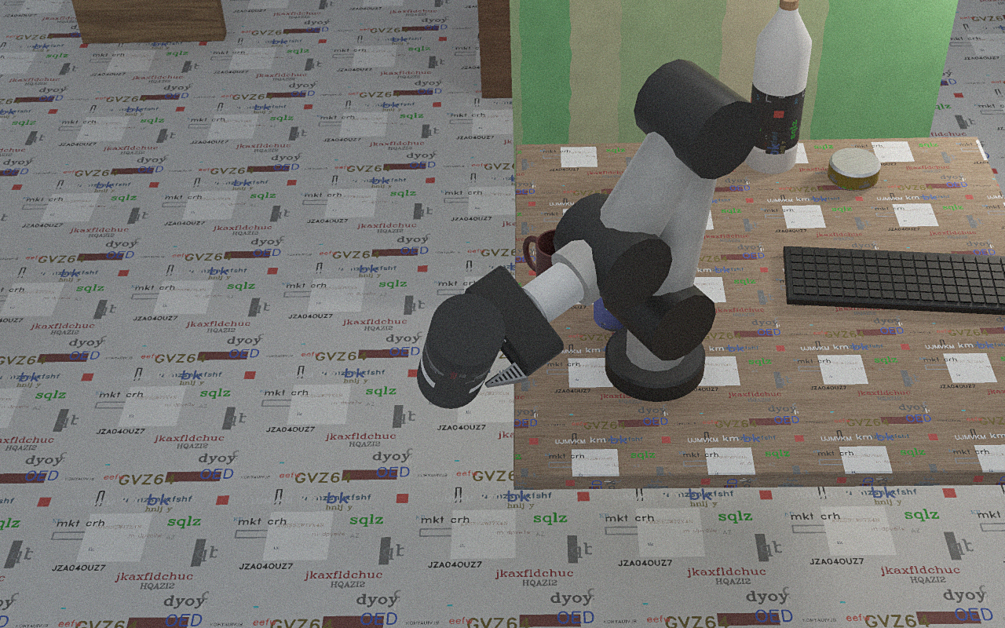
Next: the can at [853, 169] or the bottle at [459, 350], which is closer to the camera? Closer: the bottle
Please report the distance between the lens and the keyboard at [895, 280]. Estimated at 2.1 meters.
How far into the scene is the spot at [761, 50], counting from the camera? 2.2 meters or so.
For the spot at [718, 118] and the spot at [732, 562], which is farther from the camera? The spot at [732, 562] is further.
